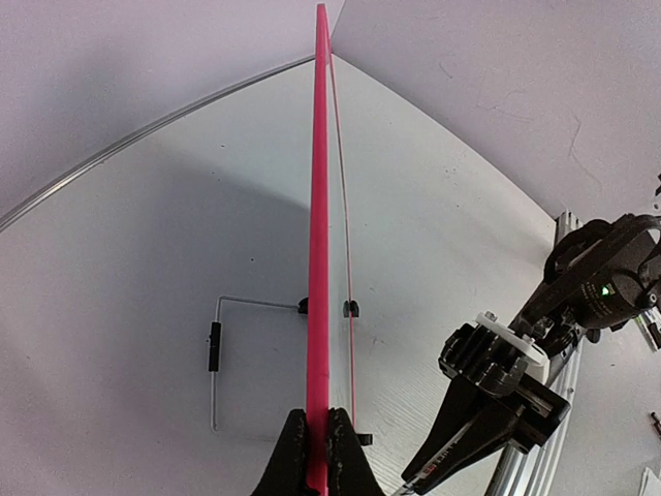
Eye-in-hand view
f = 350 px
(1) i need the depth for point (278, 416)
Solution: 34.2 centimetres
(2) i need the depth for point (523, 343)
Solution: 14.6 centimetres
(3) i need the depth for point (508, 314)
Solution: 51.8 centimetres
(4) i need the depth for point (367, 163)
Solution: 60.6 centimetres
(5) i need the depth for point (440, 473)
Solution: 18.1 centimetres
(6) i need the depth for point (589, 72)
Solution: 52.2 centimetres
